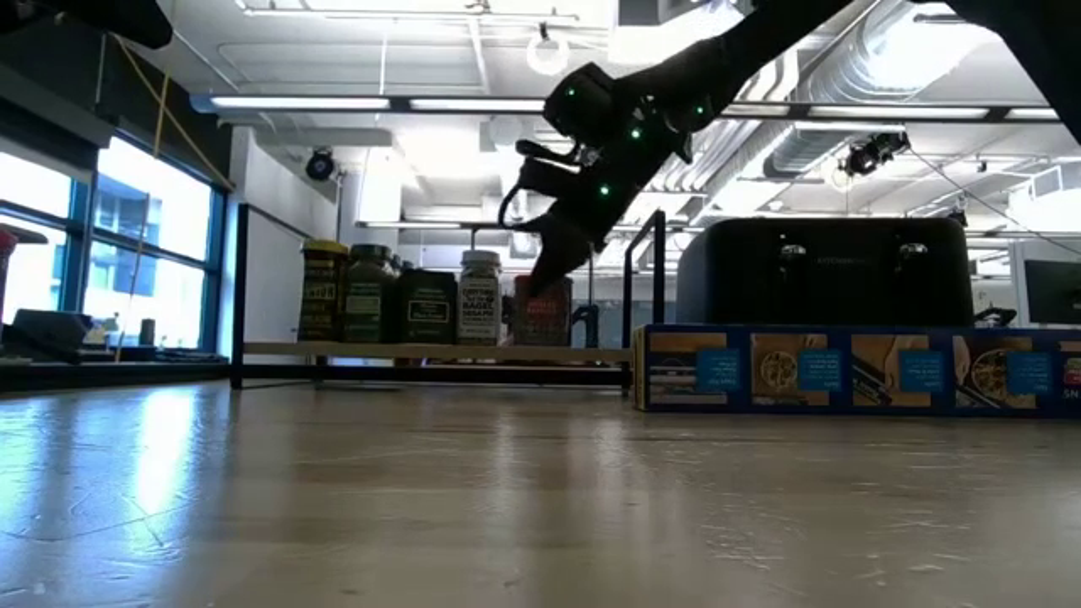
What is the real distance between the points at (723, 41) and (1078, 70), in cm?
25.4
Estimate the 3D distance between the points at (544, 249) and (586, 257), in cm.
8.7
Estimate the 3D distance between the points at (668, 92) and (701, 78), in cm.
3.1
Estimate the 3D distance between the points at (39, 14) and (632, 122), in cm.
42.4
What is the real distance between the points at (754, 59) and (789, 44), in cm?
4.0
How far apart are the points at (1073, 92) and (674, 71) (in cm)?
29.0
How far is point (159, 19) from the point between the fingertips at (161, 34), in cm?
0.7
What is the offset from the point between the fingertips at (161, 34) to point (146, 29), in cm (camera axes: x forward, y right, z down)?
-0.9, -0.1, 0.2
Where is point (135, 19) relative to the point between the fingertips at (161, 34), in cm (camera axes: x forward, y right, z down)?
-1.2, -0.4, -0.1
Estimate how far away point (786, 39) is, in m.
0.496
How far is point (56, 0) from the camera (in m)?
0.254
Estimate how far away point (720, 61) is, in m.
0.489
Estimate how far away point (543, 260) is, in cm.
57.0
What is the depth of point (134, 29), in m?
0.263
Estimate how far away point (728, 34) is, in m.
0.500
